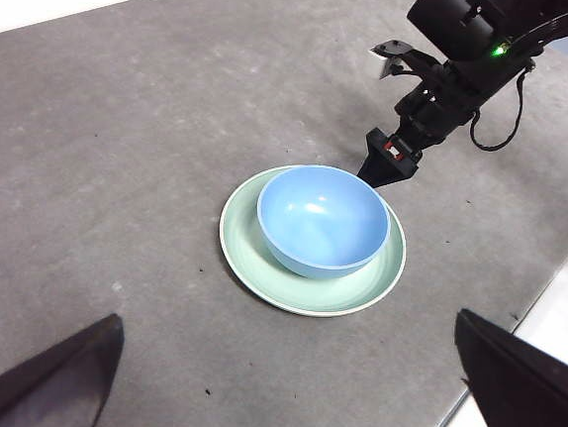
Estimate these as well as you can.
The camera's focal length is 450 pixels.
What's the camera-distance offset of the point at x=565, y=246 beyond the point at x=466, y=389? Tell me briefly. 13.5 centimeters farther.
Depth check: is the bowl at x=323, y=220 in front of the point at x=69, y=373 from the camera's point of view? no
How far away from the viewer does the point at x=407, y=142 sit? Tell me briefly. The point at x=407, y=142 sits about 49.5 centimeters away.
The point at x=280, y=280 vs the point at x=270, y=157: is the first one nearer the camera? yes
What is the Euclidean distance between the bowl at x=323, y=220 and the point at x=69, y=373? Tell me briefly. It comes to 42.2 centimeters.
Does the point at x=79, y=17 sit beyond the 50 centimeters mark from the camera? yes
